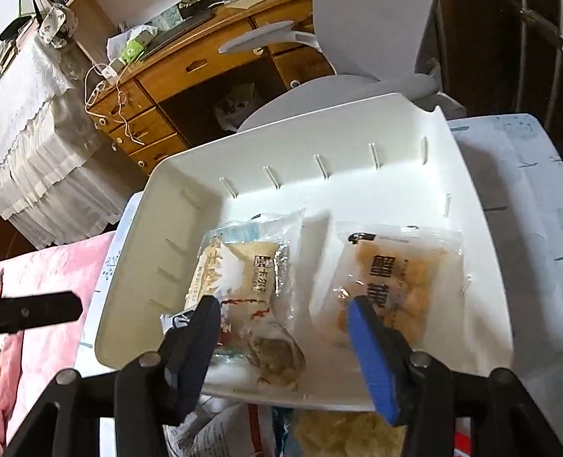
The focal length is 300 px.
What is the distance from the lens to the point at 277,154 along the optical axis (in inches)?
12.37

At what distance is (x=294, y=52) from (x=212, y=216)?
71.3 centimetres

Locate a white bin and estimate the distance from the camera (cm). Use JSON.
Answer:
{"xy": [122, 279], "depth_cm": 26.2}

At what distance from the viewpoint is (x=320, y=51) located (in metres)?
0.772

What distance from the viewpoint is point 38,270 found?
0.830 meters

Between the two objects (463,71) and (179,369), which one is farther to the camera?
(463,71)

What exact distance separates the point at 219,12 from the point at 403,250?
1058mm

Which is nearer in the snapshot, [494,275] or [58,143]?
[494,275]

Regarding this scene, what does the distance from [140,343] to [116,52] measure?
1350 mm

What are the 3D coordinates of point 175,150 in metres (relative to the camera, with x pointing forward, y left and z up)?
(1.215, 0.463, 0.339)

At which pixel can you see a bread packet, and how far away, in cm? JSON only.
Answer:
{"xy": [234, 269], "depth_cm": 26.9}

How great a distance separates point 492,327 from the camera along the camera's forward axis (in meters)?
0.132

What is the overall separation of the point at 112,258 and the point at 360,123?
418 mm

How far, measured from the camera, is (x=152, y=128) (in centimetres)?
110.2

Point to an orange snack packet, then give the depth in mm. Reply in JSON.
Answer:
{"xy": [400, 274], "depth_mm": 201}

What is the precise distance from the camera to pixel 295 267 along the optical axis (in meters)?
0.275

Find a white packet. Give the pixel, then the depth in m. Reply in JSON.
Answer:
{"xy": [225, 429], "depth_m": 0.177}

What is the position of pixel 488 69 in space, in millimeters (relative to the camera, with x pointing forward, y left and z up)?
(513, -497, 380)

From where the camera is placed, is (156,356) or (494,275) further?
(494,275)

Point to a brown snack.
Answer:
[276, 354]

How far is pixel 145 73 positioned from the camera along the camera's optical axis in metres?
0.888

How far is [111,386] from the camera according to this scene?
0.215ft
